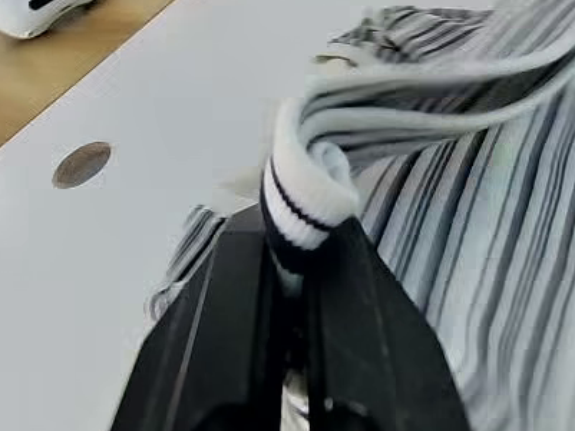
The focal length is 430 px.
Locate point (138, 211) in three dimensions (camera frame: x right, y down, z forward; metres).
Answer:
(-0.097, -0.003, 0.287)

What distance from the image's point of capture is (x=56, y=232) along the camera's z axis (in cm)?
30.1

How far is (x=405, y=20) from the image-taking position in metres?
0.286

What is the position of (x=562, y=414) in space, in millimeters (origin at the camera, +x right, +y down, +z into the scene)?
(88, 63, 138)

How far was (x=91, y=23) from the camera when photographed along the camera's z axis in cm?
55.1

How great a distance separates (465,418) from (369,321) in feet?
0.053

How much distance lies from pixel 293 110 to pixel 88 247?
0.247 metres

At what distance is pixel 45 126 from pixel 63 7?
0.245m

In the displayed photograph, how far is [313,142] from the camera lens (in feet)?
0.234

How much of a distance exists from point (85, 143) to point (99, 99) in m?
0.065

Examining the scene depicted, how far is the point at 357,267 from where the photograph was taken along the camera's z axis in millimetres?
65

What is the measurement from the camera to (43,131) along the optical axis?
0.405 m

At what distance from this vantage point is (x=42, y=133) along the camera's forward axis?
0.402m

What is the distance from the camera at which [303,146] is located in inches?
2.71

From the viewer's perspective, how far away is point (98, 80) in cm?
43.8

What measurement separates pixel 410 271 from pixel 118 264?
0.175 m

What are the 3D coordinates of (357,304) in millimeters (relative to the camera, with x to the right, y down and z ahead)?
(10, 12, 61)
